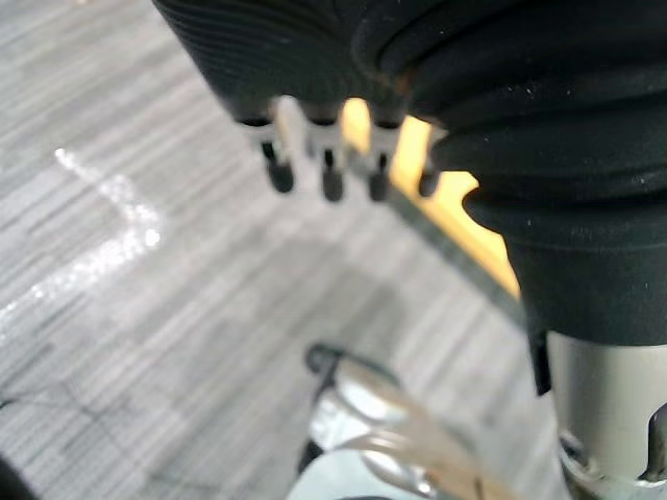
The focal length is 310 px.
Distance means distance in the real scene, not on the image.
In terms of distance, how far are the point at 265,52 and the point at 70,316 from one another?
0.622 metres

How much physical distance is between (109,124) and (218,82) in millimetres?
698

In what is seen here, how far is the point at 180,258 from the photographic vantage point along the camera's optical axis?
1.806ft

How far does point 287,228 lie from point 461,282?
13.72 inches

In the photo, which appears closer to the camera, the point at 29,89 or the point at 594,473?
the point at 594,473

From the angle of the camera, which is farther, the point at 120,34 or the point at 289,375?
the point at 120,34

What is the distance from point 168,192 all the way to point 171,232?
3.16 inches

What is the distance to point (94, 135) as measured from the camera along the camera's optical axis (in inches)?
23.25

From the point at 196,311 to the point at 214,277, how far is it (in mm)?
64

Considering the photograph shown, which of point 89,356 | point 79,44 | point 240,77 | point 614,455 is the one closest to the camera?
point 240,77

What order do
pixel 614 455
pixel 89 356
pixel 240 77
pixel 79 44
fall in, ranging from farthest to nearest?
pixel 79 44, pixel 89 356, pixel 614 455, pixel 240 77

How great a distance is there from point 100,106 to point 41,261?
0.315m

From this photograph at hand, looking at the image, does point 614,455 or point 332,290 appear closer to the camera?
point 614,455

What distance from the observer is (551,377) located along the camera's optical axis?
121 mm

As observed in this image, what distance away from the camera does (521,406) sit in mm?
564

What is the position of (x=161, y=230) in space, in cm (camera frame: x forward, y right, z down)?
(55.9, -32.5, -4.8)

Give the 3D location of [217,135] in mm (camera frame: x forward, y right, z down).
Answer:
(622, -250, -241)

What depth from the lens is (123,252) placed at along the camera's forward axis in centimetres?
54.1

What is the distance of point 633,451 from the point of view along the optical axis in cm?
11.2

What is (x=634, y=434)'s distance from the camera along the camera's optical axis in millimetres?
109

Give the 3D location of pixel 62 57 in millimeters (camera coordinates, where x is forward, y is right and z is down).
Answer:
(631, -574, -406)

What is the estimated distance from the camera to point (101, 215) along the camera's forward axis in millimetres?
553

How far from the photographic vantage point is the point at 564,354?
0.359 feet
